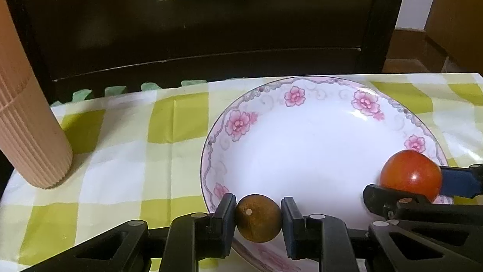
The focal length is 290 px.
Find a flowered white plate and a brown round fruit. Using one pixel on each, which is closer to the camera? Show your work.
Flowered white plate: at (314, 140), depth ≈ 24.0 cm
Brown round fruit: at (258, 215), depth ≈ 14.3 cm
Comparison: 14.3 < 24.0
Answer: brown round fruit
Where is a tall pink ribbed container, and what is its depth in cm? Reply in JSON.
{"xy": [40, 150], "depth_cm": 17.9}
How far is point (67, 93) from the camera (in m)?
0.340
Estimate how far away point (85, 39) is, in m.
0.299
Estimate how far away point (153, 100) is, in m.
0.278
